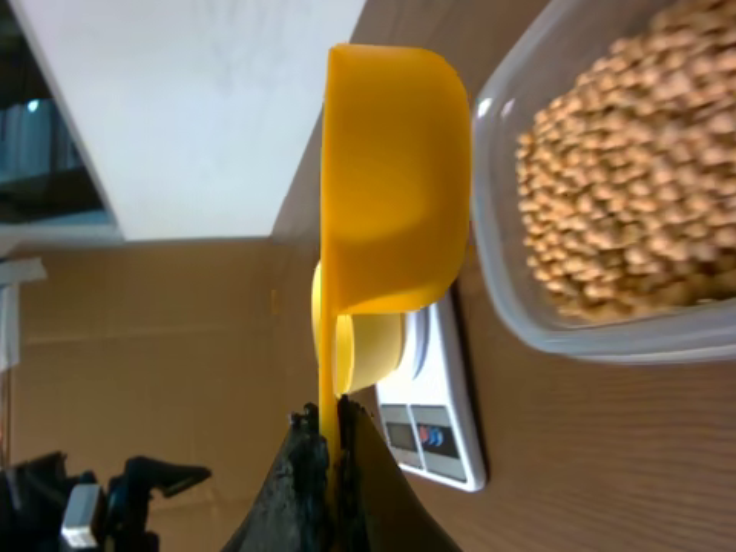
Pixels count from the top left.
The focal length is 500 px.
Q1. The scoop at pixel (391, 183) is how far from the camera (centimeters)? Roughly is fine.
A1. 10 cm.

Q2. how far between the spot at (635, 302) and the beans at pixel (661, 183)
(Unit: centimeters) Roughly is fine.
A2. 4 cm.

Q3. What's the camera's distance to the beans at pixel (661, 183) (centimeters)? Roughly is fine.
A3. 17 cm.

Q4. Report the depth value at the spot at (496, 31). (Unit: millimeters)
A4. 327 mm.

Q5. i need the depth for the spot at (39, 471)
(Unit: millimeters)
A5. 484 mm.

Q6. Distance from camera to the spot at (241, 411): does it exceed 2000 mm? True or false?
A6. False.

